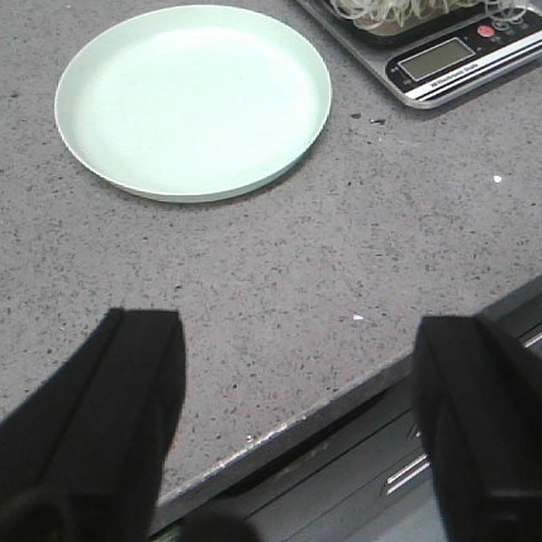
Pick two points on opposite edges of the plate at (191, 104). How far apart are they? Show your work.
Real size ~ 18.0 cm
Edge pixels: (55, 103), (329, 103)
Apparent size = 329 - 55 = 274 px
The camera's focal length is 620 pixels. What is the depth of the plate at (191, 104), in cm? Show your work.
Depth = focal length * real size / apparent size = 620 * 18.0 / 274 = 40.7 cm
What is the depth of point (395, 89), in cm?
41.9
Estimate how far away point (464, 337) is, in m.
0.105
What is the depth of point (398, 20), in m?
0.439
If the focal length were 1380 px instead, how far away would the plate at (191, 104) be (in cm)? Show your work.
Depth = focal length * real size / apparent size = 1380 * 18.0 / 274 = 90.7 cm
